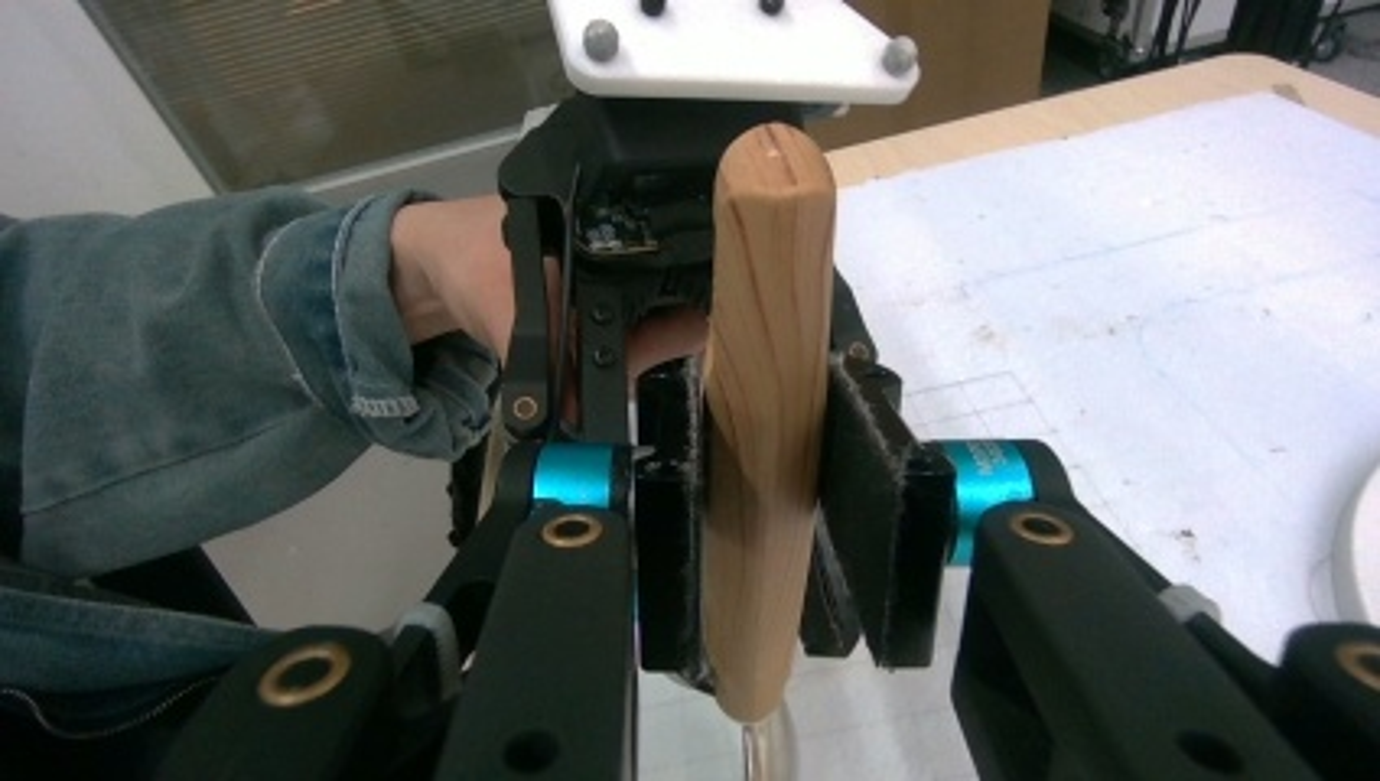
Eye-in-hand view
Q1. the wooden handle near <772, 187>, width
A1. 0.5 in

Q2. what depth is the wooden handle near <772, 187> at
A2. The depth is 3.0 in.

